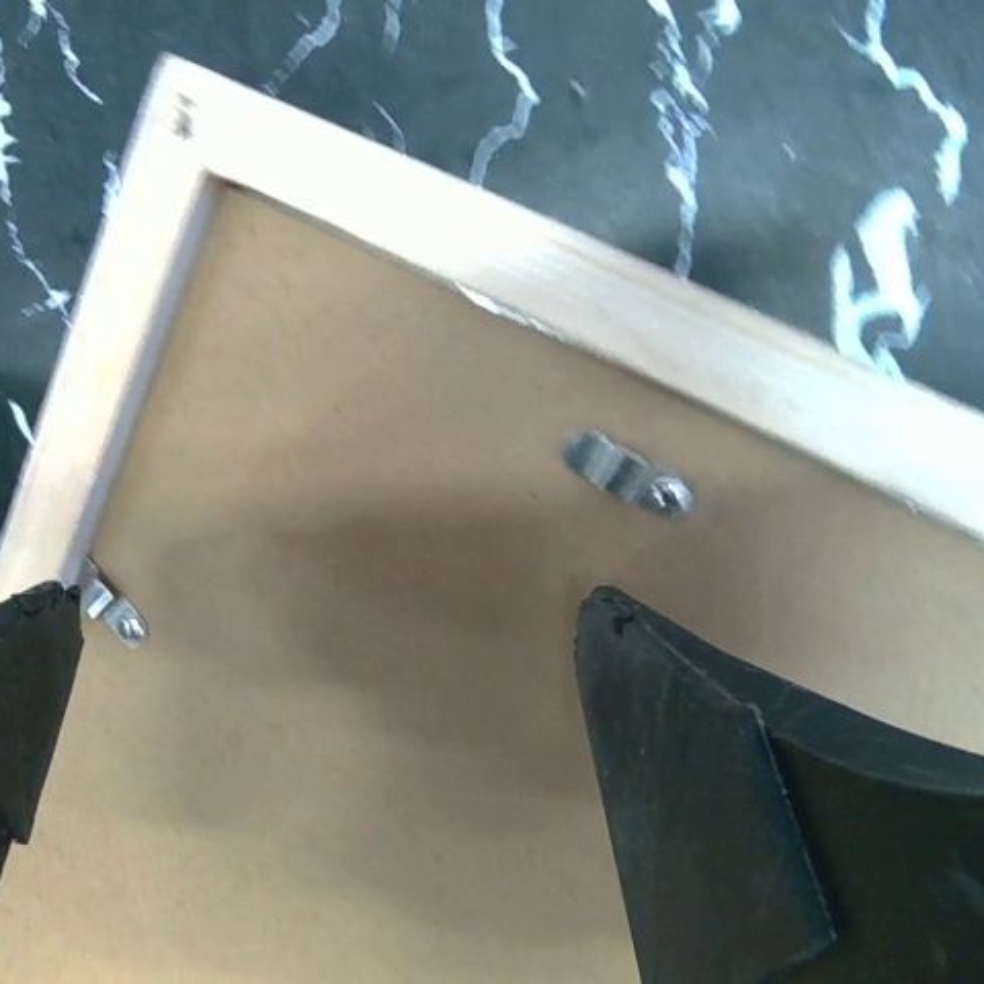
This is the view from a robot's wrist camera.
- the small metal clip at (107, 605) lateral side vs the fingertips: left
- the small metal clip at (107, 605) along-axis distance ahead of gripper (inches): 0.8
